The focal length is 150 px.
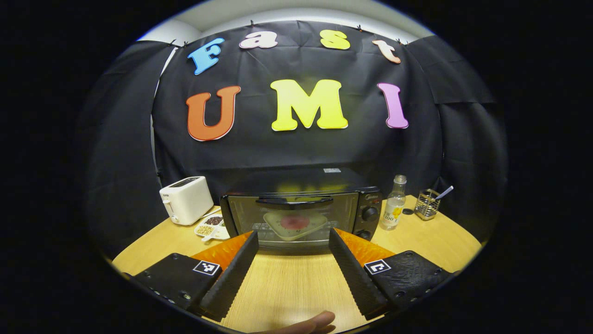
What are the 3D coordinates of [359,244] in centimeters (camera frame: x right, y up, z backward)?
(5.6, -7.2, -10.4)

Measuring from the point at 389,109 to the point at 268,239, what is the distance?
75.0cm

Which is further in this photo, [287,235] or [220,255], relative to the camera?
[287,235]

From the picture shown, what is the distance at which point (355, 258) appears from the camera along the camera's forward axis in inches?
3.23

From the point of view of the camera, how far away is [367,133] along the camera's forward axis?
0.569 metres

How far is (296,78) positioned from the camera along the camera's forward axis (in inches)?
21.89

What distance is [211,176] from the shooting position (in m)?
0.607

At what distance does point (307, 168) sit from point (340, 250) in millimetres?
502

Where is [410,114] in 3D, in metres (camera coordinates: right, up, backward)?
(0.588, 0.318, -0.527)

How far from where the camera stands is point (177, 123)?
0.546 metres

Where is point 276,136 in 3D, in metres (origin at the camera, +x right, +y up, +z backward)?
(-0.071, 0.156, -0.579)

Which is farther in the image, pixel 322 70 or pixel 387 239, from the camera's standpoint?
pixel 322 70

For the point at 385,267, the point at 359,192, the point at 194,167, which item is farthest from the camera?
the point at 194,167

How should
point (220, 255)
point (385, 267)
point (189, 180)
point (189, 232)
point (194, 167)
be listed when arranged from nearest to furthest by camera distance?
point (385, 267)
point (220, 255)
point (189, 232)
point (189, 180)
point (194, 167)

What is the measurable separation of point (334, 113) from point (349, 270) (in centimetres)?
61.6

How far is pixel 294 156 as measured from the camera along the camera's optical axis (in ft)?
1.940

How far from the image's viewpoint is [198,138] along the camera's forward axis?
57.7cm

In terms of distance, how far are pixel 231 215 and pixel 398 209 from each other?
0.401m

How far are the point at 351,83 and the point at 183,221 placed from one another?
0.951 metres

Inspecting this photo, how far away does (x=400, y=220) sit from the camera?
36.7 centimetres

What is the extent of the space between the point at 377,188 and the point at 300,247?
21.3cm

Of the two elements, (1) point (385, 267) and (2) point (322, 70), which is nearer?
(1) point (385, 267)

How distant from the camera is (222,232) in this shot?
36.8cm
